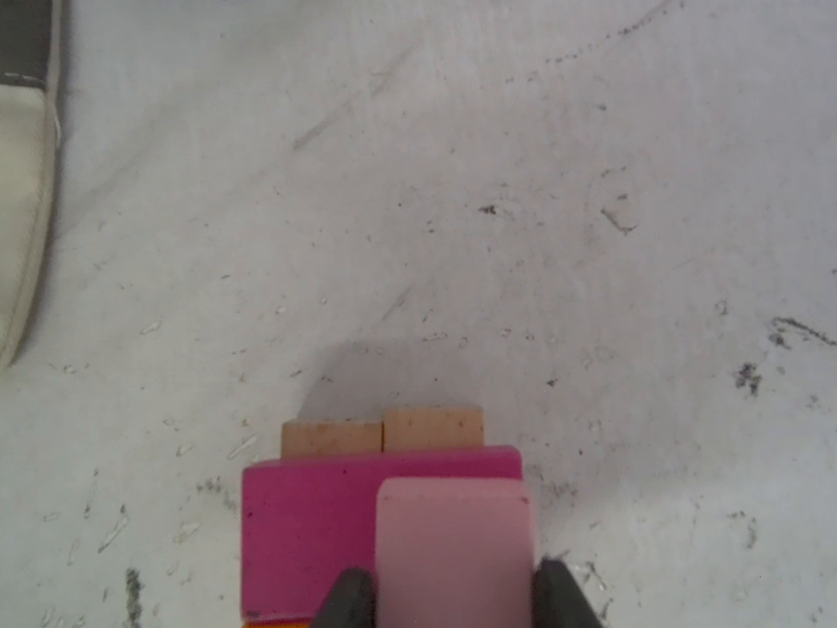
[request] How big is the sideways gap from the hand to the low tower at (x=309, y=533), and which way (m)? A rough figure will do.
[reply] I'd say 0.03 m to the left.
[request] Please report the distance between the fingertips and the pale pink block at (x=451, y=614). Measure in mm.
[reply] I'd put it at 5 mm.
